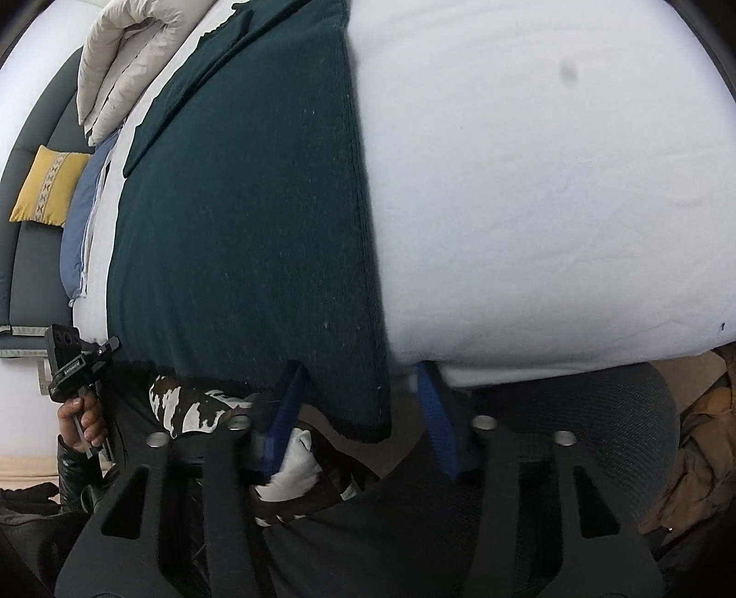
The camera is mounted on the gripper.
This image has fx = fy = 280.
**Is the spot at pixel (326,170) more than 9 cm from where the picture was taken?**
yep

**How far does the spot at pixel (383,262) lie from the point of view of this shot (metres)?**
0.119 m

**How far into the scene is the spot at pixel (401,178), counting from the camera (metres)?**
0.114 m

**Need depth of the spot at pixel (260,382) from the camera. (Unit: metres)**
0.159 m

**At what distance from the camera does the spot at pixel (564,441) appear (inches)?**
2.5 in

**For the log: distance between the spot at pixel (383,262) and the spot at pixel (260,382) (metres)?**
0.102 m

